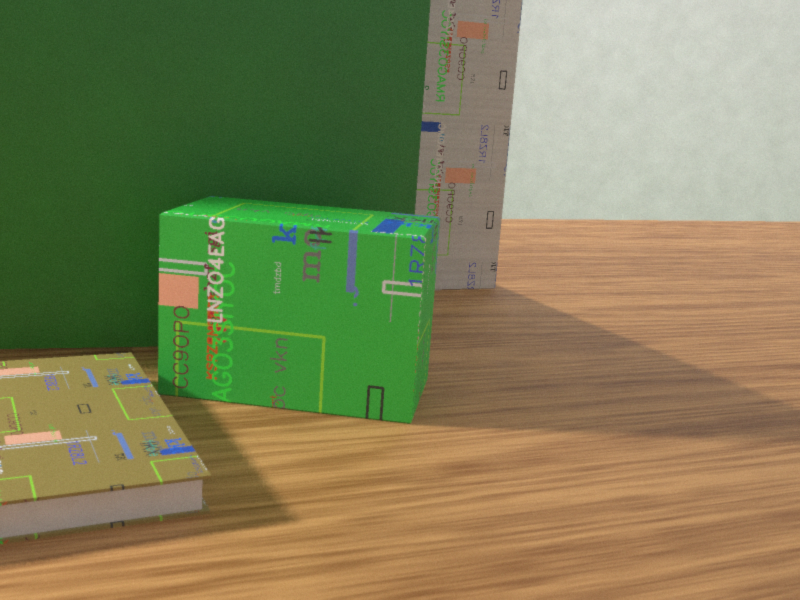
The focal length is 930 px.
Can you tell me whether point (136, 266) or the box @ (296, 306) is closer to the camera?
the box @ (296, 306)
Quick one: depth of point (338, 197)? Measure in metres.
0.408 m
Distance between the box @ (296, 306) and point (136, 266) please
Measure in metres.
0.094 m
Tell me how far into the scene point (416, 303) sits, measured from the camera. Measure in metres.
0.327 m
